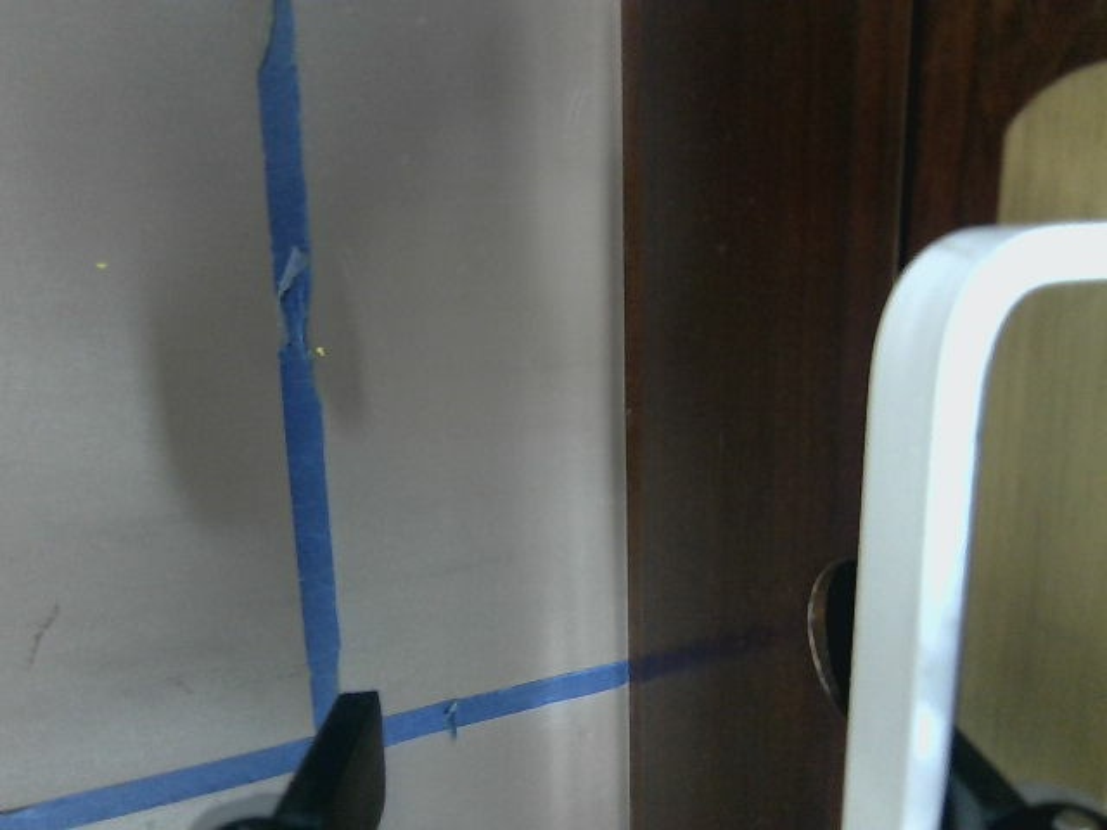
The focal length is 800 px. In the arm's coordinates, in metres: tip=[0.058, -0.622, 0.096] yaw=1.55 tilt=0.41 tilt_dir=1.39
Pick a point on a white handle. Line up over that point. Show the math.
White handle: pixel (917, 519)
Spot straight below the gripper: (473, 551)
Offset right in the picture: about 0.017 m
Offset up in the picture: about 0.051 m
Picture right, in the arm's axes = (cos(yaw), sin(yaw)) = (cos(1.55), sin(1.55)) = (0.021, 1.000)
Picture up, in the arm's axes = (-sin(yaw), cos(yaw)) = (-1.000, 0.021)
Move = offset right * picture right + offset up * picture up = 0.017 * (0.021, 1.000) + 0.051 * (-1.000, 0.021) = (-0.051, 0.018) m
Target = tip + move = (0.058, -0.622) + (-0.051, 0.018) = (0.007, -0.604) m
Length of the move = sqrt((-0.051)^2 + 0.018^2) = 0.054 m
Lined up already (within 0.02 m)? 0.054 >= 0.02, so no
